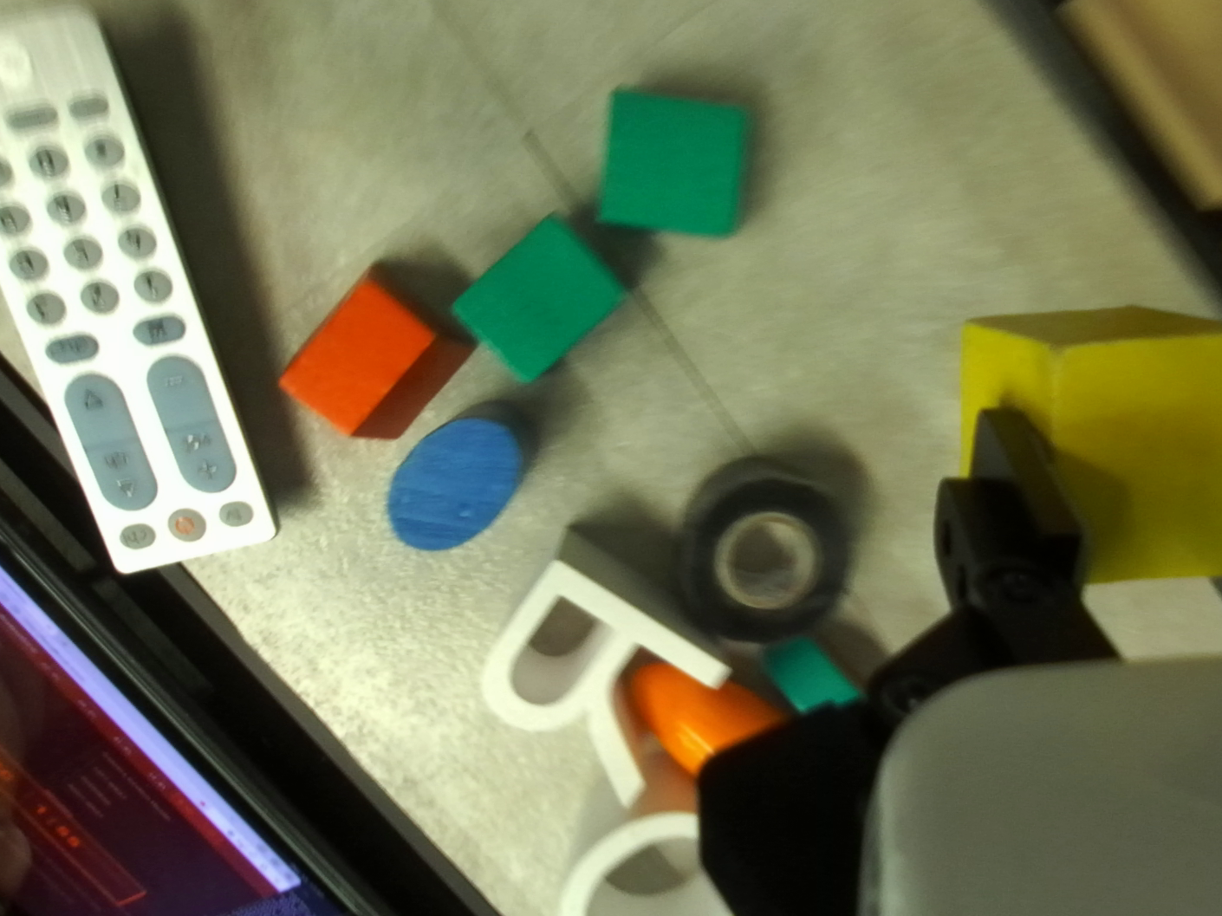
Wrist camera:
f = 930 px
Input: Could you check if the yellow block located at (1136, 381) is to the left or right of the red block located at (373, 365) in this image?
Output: right
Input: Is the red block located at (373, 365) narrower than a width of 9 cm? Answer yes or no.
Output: yes
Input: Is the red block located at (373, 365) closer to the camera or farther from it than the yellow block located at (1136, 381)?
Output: farther
